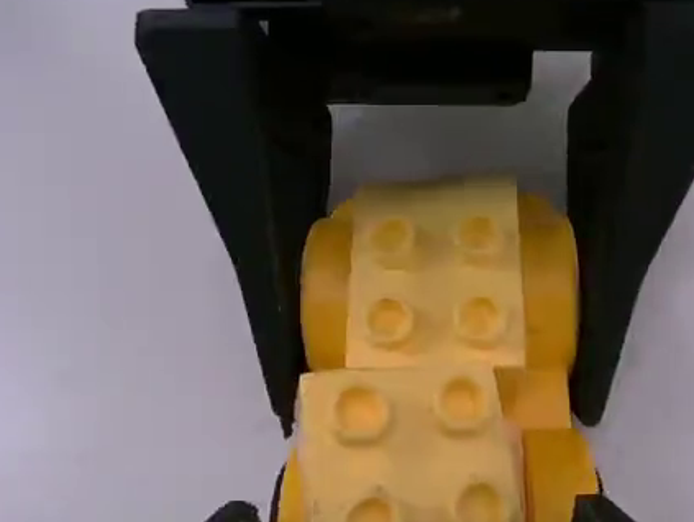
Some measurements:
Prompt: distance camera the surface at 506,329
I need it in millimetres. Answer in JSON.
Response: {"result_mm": 110}

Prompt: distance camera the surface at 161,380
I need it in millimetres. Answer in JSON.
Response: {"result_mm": 164}

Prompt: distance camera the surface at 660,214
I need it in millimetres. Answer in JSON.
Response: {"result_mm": 106}

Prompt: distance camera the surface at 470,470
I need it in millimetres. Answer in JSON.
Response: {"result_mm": 96}

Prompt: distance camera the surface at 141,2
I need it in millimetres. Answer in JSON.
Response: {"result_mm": 231}

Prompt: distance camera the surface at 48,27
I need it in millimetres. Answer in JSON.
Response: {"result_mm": 232}

